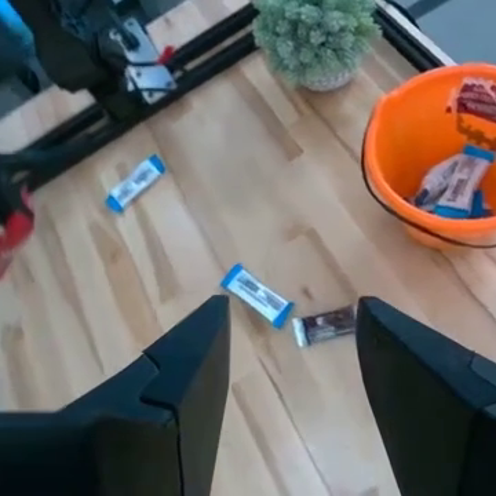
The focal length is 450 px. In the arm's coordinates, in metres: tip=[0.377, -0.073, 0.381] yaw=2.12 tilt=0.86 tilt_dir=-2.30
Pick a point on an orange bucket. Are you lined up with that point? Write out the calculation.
Orange bucket: at (471, 104)
Spot straight below the gripper: (393, 428)
Error right in the picture: about 0.115 m
Error up in the picture: about 0.292 m
Picture right, in the arm's axes = (cos(yaw), sin(yaw)) = (cos(2.12), sin(2.12)) = (-0.522, 0.853)
Picture up, in the arm's axes = (-sin(yaw), cos(yaw)) = (-0.853, -0.522)
Move = error right * picture right + error up * picture up = 0.115 * (-0.522, 0.853) + 0.292 * (-0.853, -0.522) = (-0.309, -0.054) m
Goal = tip + move = (0.377, -0.073) + (-0.309, -0.054) = (0.068, -0.127) m
Length of the move = sqrt((-0.309)^2 + (-0.054)^2) = 0.314 m
Lined up (within 0.02 m)? 0.314 >= 0.02, so no
